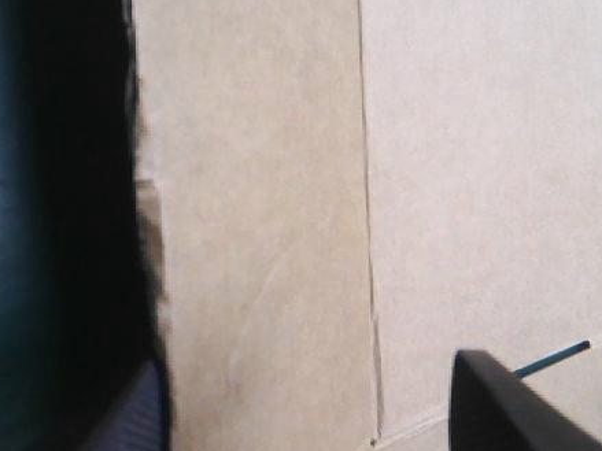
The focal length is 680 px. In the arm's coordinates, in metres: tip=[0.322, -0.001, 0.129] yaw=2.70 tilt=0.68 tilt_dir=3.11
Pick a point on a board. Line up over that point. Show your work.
Board: pixel (499, 136)
Going straight down, the gripper lands at: (165, 336)
Offset right in the image ~ 0.131 m
Offset up in the image ~ 0.048 m
Image right, in the arm's axes = (cos(yaw), sin(yaw)) = (cos(2.70), sin(2.70)) = (-0.904, 0.427)
Image up, in the arm's axes = (-sin(yaw), cos(yaw)) = (-0.427, -0.904)
Move = offset right * image right + offset up * image up = 0.131 * (-0.904, 0.427) + 0.048 * (-0.427, -0.904) = (-0.139, 0.013) m
Target = tip + move = (0.322, -0.001) + (-0.139, 0.013) = (0.183, 0.012) m
Distance to move = sqrt((-0.139)**2 + 0.013**2) = 0.140 m
Lined up to begin with (within 0.02 m)? 0.140 >= 0.02, so no
